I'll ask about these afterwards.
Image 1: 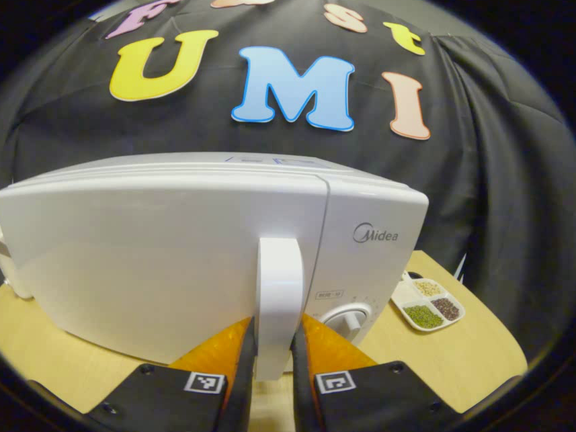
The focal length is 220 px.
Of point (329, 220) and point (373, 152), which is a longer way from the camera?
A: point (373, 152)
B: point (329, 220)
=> A
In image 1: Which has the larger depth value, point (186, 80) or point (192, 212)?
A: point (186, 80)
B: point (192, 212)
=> A
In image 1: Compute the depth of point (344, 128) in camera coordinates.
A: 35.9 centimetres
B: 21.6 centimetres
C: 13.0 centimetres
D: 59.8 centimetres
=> D
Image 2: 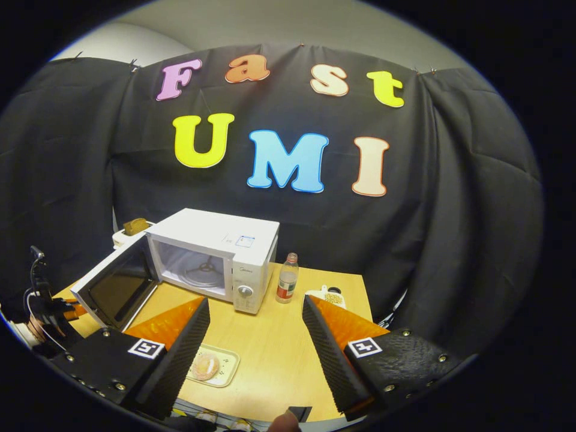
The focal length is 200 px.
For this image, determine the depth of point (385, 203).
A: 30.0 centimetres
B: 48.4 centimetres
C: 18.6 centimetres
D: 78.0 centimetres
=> D
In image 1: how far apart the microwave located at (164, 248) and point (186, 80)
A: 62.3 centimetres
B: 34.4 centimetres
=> A
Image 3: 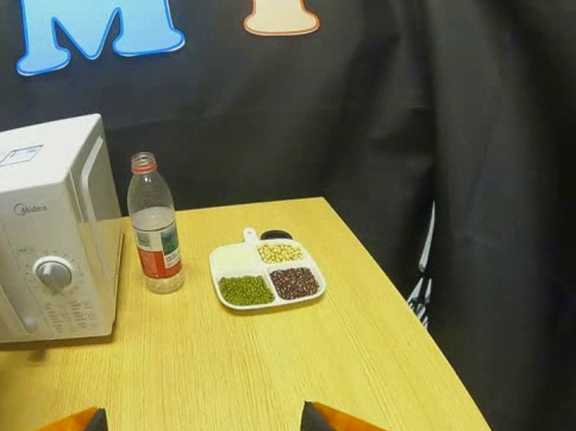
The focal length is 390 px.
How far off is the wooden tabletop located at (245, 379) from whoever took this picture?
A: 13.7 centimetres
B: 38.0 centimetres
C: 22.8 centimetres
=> B
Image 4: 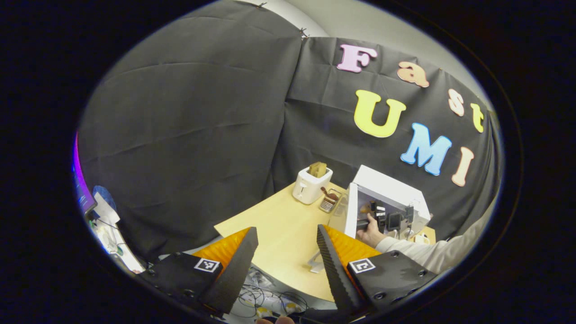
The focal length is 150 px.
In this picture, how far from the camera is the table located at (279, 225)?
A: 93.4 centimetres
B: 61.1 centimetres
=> B
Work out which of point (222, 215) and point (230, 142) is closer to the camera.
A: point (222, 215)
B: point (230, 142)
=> B
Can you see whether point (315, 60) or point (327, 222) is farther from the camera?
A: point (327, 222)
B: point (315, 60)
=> B
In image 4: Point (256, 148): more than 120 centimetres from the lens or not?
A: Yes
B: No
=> B
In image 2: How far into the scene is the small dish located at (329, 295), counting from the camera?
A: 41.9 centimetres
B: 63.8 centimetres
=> B
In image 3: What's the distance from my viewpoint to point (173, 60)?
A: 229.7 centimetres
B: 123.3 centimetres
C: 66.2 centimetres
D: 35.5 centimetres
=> C
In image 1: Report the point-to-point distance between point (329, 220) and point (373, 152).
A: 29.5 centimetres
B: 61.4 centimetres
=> B
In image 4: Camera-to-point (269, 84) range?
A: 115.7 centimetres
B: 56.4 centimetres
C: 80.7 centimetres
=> C
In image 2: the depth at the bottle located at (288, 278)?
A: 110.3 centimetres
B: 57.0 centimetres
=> B
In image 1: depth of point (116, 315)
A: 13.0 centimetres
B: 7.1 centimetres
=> A
